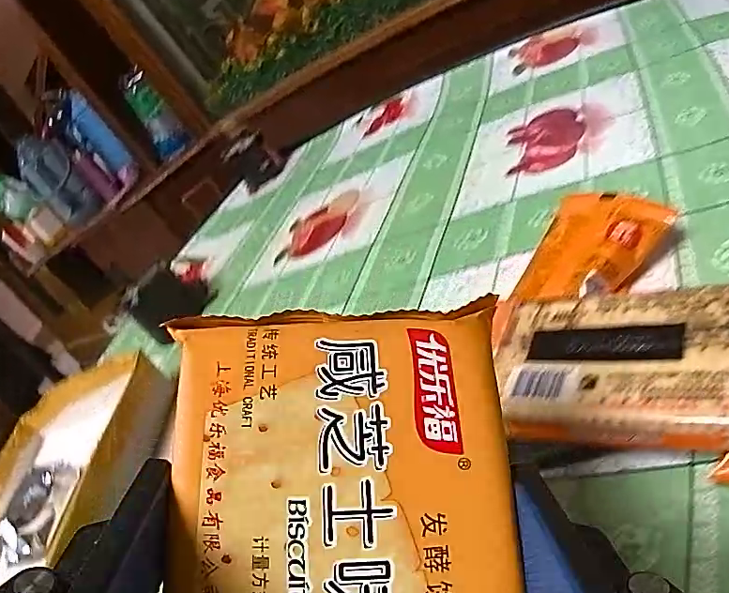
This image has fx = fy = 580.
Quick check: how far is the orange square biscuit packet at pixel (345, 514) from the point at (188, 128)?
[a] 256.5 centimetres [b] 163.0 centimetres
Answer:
[b]
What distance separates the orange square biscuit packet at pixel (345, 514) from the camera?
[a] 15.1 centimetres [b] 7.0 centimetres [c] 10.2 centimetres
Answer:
[c]
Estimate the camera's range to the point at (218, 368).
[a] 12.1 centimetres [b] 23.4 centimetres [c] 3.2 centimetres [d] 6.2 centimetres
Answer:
[a]
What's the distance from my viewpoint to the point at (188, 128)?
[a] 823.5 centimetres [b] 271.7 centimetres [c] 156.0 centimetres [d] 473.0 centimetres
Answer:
[c]
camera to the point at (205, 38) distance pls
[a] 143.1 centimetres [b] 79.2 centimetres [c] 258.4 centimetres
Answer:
[a]
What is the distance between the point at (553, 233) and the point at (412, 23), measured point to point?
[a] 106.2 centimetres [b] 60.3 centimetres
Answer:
[a]
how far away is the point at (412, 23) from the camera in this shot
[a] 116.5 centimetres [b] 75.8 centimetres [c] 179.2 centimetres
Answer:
[a]
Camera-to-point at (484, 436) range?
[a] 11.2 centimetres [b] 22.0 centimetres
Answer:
[a]
